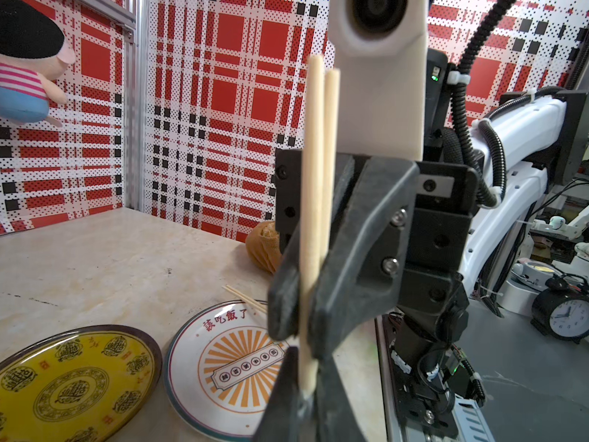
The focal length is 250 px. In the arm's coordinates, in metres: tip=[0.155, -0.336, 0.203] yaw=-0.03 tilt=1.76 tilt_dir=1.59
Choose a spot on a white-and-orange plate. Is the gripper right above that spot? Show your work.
White-and-orange plate: at (215, 364)
Going straight down, the gripper lands: below the picture
Gap right in the picture ≈ -0.073 m
Gap up in the picture ≈ 0.171 m
Picture right, in the arm's axes = (cos(yaw), sin(yaw)) = (cos(-0.03), sin(-0.03)) = (1.000, -0.030)
Picture up, in the arm's axes = (-sin(yaw), cos(yaw)) = (0.030, 1.000)
Move = gap right × picture right + gap up × picture up = -0.073 × (1.000, -0.030) + 0.171 × (0.030, 1.000) = (-0.068, 0.173) m
New position = tip + move = (0.155, -0.336) + (-0.068, 0.173) = (0.087, -0.163) m
Length of the move = √((-0.068)² + 0.173²) = 0.186 m
Lined up (within 0.02 m)? 0.186 ≥ 0.02, so no
